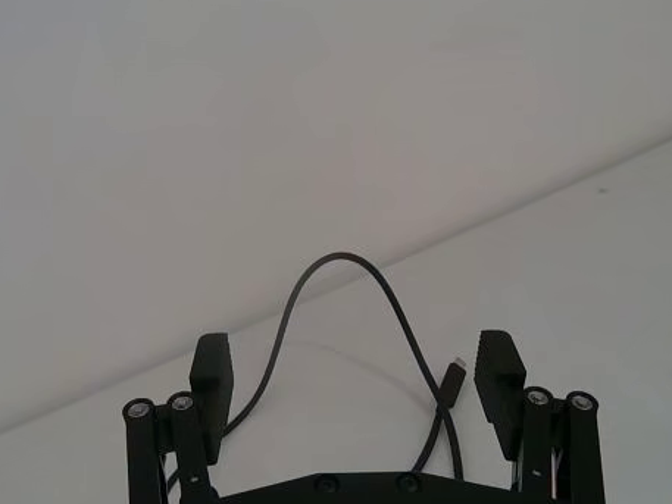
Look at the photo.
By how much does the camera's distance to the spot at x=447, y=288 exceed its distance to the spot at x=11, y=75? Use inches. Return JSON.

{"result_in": 4.9}

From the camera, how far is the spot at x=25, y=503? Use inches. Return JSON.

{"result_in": 13.1}

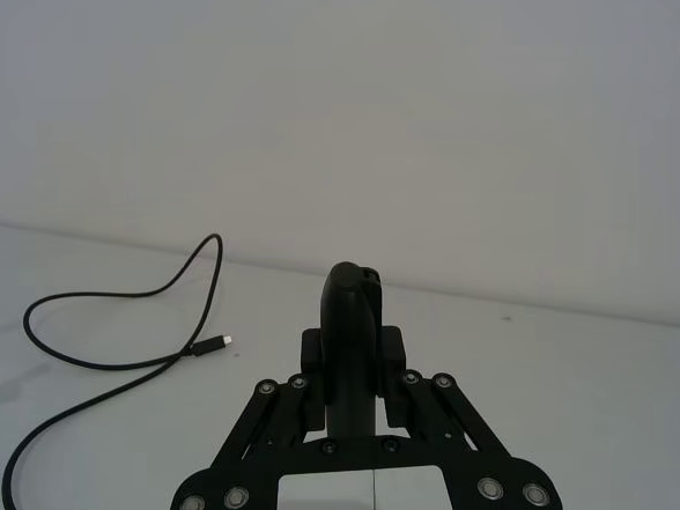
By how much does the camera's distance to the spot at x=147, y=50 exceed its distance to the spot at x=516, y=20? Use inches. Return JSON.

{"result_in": 3.1}

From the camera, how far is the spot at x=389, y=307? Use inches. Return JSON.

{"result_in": 17.4}

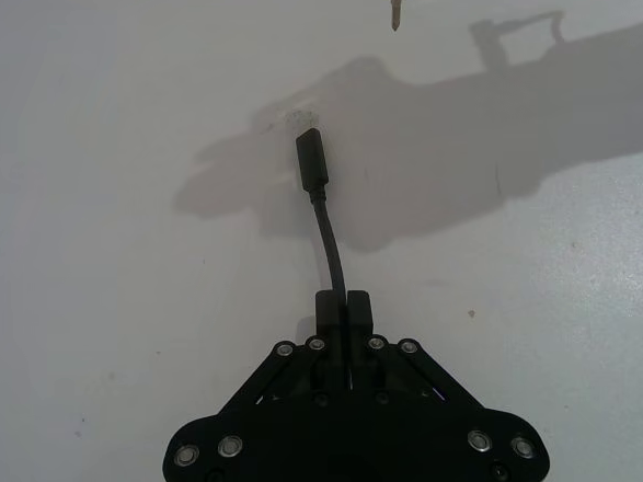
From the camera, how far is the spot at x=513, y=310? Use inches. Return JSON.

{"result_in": 6.6}

